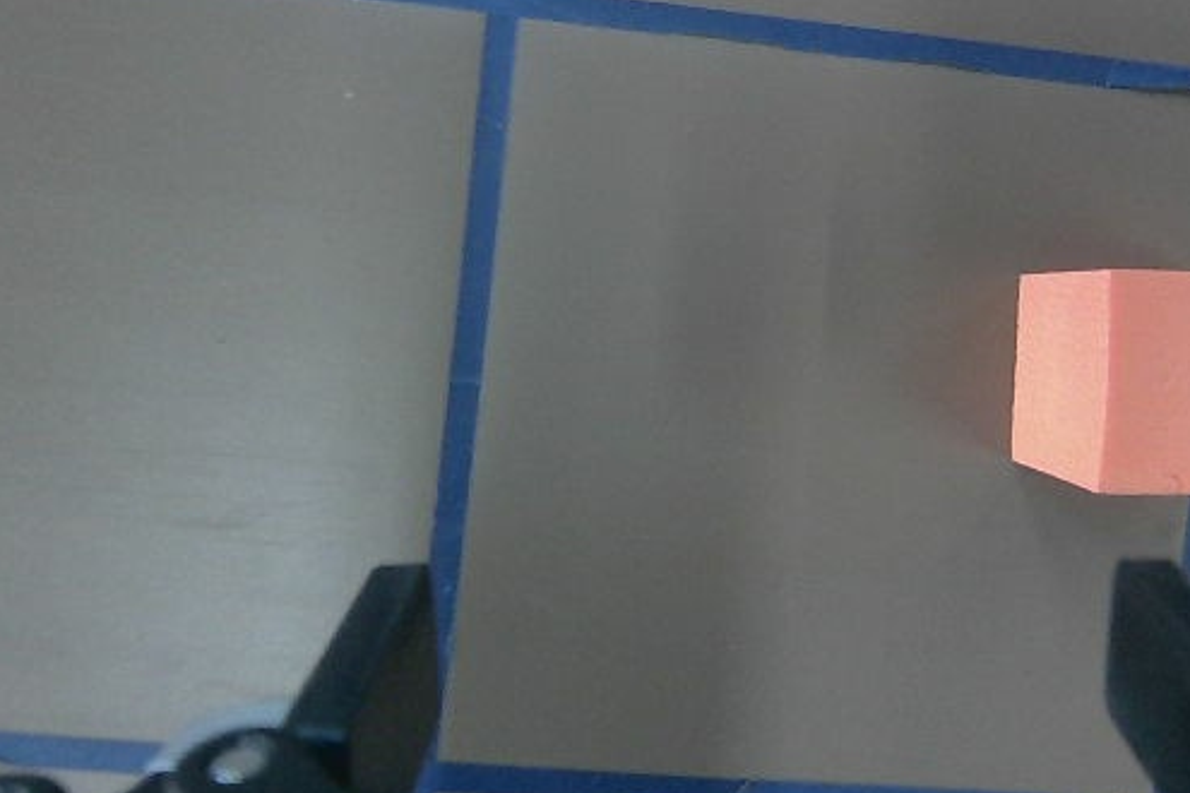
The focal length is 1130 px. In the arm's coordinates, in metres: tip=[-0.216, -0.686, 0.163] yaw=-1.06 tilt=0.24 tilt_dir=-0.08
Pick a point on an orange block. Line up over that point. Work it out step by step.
Orange block: at (1162, 383)
Where the gripper would land: (655, 442)
Error right in the picture ≈ 0.130 m
Error up in the picture ≈ 0.020 m
Picture right, in the arm's axes = (cos(yaw), sin(yaw)) = (cos(-1.06), sin(-1.06)) = (0.489, -0.872)
Picture up, in the arm's axes = (-sin(yaw), cos(yaw)) = (0.872, 0.489)
Move = error right × picture right + error up × picture up = 0.130 × (0.489, -0.872) + 0.020 × (0.872, 0.489) = (0.081, -0.104) m
Goal = tip + move = (-0.216, -0.686) + (0.081, -0.104) = (-0.135, -0.790) m
Length of the move = √(0.081² + (-0.104)²) = 0.132 m
Lined up before moving (within 0.02 m)? 0.132 ≥ 0.02, so no
